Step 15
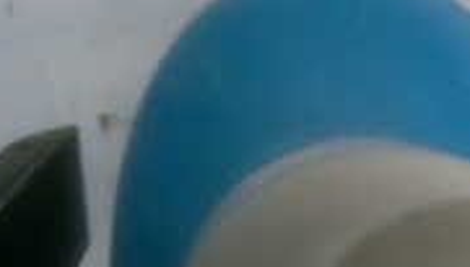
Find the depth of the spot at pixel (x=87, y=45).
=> 22.2 centimeters from the camera.
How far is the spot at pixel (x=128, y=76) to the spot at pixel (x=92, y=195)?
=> It's about 5.1 centimeters.
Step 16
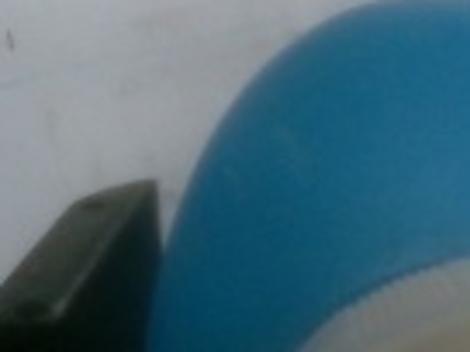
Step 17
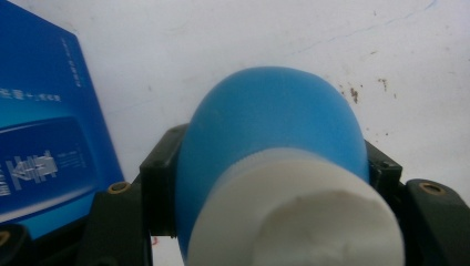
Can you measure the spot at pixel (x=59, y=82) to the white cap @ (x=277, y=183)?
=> 22.3 centimeters or so.
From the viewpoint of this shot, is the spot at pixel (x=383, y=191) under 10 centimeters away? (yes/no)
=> Yes.
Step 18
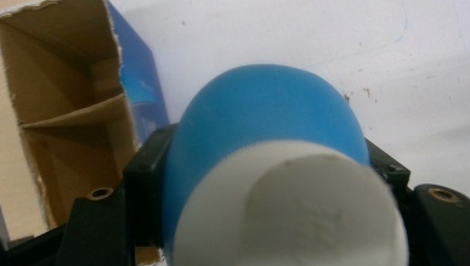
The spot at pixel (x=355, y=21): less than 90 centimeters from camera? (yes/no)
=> Yes.
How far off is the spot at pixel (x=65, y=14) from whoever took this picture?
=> Around 24.8 centimeters.
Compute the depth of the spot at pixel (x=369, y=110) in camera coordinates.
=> I'd estimate 39.7 centimeters.
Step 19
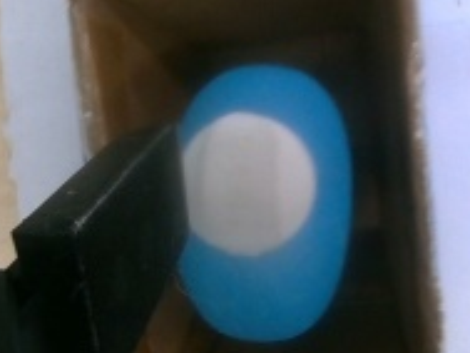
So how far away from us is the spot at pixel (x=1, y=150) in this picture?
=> Looks like 36.7 centimeters.
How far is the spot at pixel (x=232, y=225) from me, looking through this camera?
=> Roughly 11.6 centimeters from the viewpoint.
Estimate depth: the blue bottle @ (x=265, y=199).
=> It's 12.6 centimeters away.
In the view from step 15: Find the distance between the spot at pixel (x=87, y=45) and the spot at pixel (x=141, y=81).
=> Somewhere around 2.6 centimeters.
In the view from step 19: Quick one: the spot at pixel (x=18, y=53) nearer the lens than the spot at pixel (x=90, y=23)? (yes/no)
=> No.
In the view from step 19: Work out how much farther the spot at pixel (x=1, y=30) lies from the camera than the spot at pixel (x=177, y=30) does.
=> By about 11.4 centimeters.
